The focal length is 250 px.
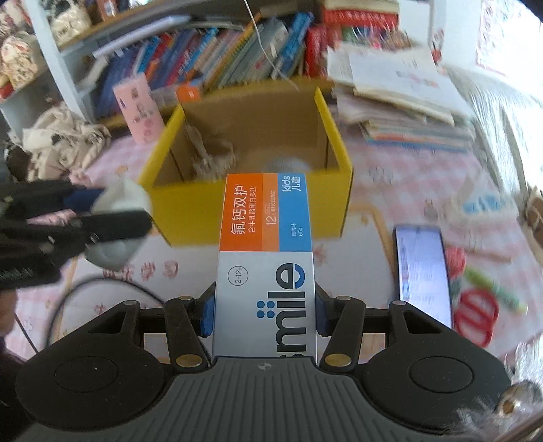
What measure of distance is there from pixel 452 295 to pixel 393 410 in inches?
11.96

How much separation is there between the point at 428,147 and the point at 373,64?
0.693ft

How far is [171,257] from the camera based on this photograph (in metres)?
0.35

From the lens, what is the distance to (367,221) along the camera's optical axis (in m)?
0.34

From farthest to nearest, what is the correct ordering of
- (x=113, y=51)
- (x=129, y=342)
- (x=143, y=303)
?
(x=113, y=51) → (x=143, y=303) → (x=129, y=342)

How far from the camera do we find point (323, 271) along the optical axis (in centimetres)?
30.7

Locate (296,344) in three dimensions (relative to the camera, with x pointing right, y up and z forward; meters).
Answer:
(0.015, -0.053, 0.105)

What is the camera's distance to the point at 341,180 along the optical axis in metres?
0.25

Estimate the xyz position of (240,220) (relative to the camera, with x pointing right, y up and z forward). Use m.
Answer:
(-0.011, 0.003, 0.135)

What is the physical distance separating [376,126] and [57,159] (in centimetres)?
77.3

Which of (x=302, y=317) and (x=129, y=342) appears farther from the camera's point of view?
(x=302, y=317)

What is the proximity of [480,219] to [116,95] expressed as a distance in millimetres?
738

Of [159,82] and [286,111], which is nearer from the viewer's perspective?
[286,111]

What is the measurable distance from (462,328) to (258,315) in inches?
11.20

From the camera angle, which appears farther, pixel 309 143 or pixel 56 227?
pixel 309 143

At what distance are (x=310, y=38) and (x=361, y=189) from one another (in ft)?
1.37

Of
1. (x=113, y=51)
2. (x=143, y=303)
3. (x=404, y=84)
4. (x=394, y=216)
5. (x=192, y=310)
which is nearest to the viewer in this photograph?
(x=192, y=310)

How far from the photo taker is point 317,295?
113mm

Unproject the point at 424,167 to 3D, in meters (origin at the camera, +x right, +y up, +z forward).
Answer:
(0.305, 0.110, 0.399)

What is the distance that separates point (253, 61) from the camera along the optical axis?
546 millimetres

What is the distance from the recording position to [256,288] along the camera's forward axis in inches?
4.64

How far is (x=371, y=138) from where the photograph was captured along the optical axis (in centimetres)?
44.2

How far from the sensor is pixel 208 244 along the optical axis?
34.9cm
